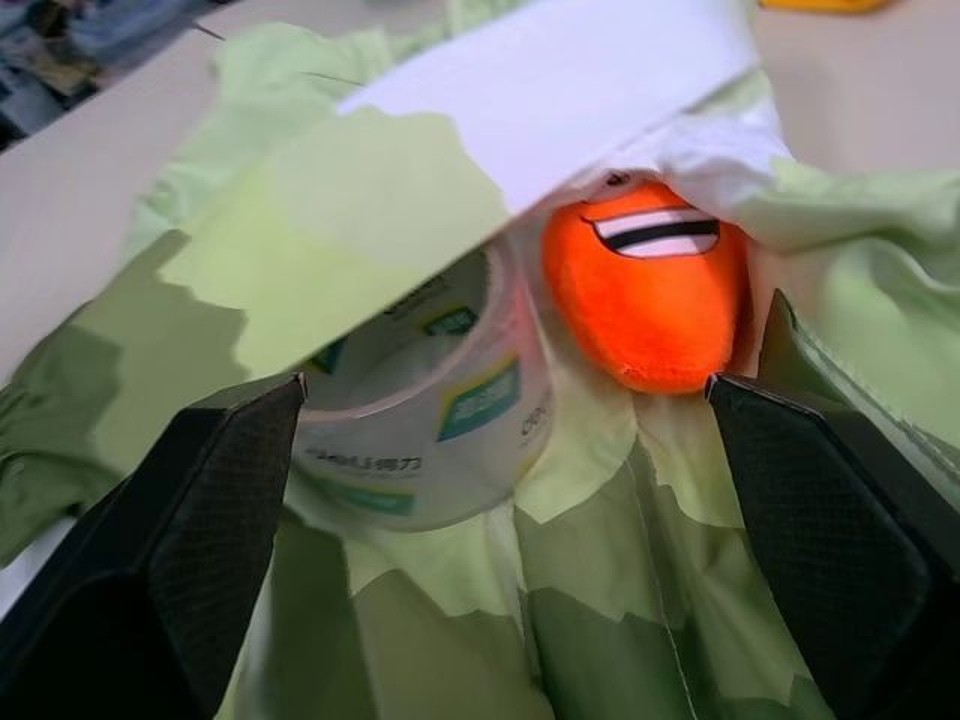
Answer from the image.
breadth of the orange plush toy: 4.8 cm.
